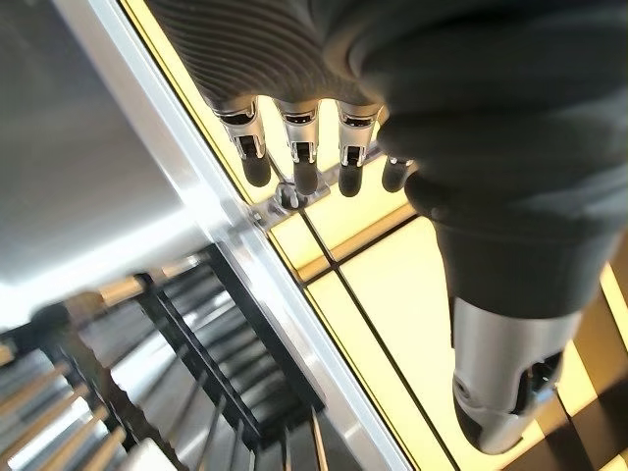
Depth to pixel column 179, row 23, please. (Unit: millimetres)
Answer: Estimated at 69 millimetres.
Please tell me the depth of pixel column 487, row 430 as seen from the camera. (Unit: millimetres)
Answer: Its depth is about 82 millimetres.
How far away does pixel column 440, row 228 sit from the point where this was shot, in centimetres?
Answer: Maybe 6.4 centimetres.
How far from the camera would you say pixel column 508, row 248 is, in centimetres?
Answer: It's 5.7 centimetres away.
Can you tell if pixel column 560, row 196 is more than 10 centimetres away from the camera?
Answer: no
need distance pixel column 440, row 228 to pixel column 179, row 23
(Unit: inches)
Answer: About 2.9 inches apart.
